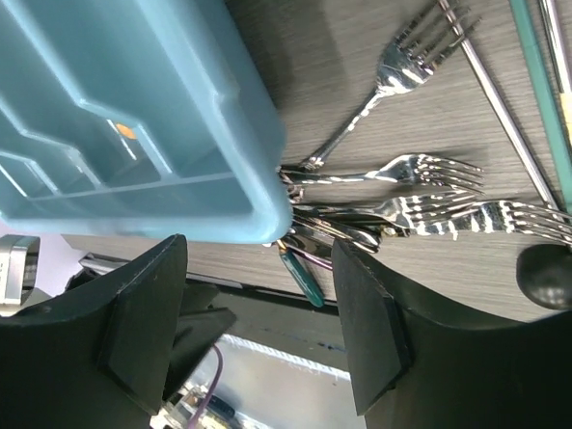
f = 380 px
### Tell the distance of the fingers tips to the light blue tray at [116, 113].
A) 3.0 inches B) 2.1 inches C) 6.4 inches D) 4.4 inches
C

### sideways offset the silver fork at [416, 52] vs gripper
A) 3.1 inches left B) 3.1 inches right
B

